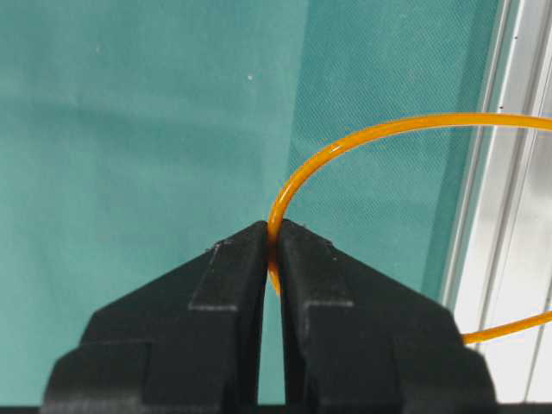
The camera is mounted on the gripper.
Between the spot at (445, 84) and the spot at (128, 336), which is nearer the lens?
Comparing how far the spot at (128, 336) and the spot at (445, 84) are from the camera, the nearer is the spot at (128, 336).
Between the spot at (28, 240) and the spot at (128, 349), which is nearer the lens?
Comparing how far the spot at (128, 349) and the spot at (28, 240) are from the camera, the nearer is the spot at (128, 349).
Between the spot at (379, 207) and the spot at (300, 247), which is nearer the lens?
Comparing how far the spot at (300, 247) and the spot at (379, 207) are from the camera, the nearer is the spot at (300, 247).
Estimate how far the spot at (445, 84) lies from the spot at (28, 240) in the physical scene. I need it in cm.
The 3D distance between the spot at (28, 240) and the spot at (445, 84) comes to 23.5 cm.
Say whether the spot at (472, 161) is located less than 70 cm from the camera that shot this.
yes
